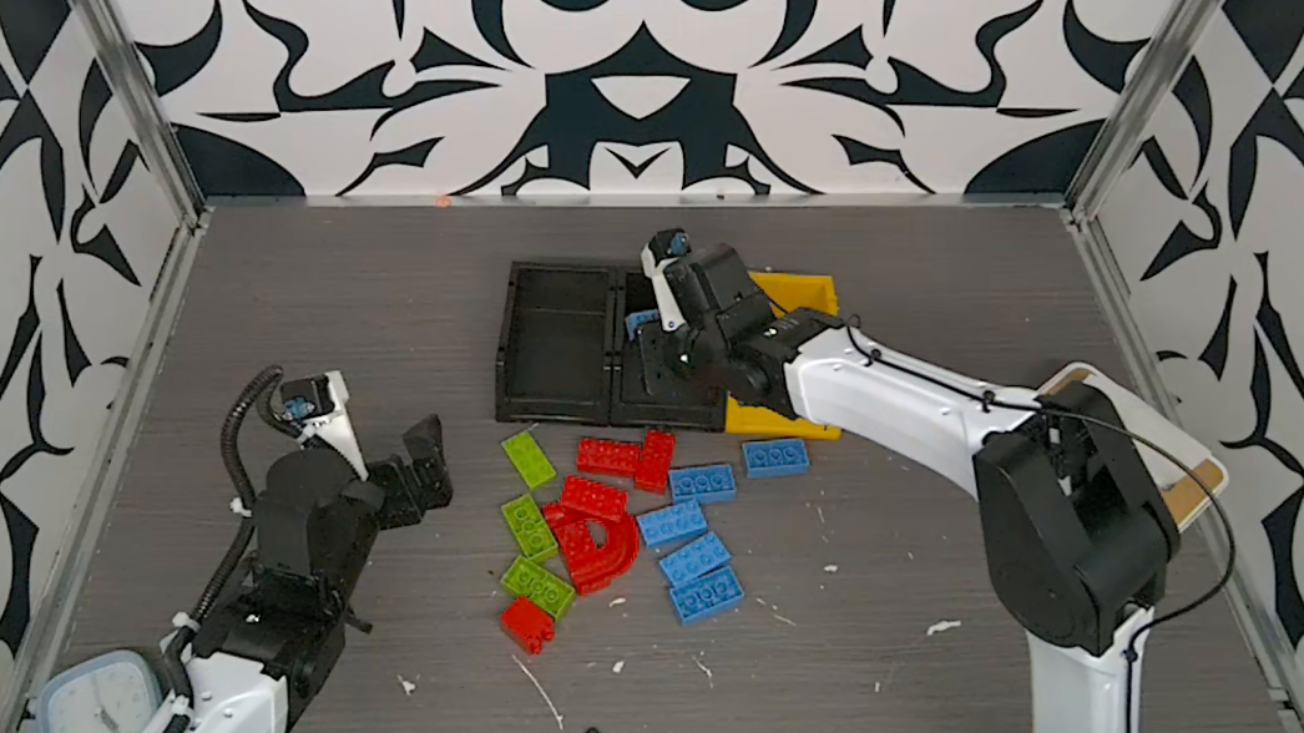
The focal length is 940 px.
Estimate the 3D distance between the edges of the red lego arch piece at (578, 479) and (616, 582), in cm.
10.5
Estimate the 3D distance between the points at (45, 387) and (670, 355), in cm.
64.8
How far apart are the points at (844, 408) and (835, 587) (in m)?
0.334
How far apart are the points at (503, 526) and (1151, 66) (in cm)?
91.5
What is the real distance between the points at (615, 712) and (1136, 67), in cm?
94.5
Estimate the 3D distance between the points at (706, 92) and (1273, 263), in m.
0.625
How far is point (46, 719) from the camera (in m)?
0.794
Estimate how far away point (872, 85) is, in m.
1.169
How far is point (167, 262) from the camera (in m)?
1.242
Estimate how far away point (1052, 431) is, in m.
0.571
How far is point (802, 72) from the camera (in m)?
1.135
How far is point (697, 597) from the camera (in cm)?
88.7
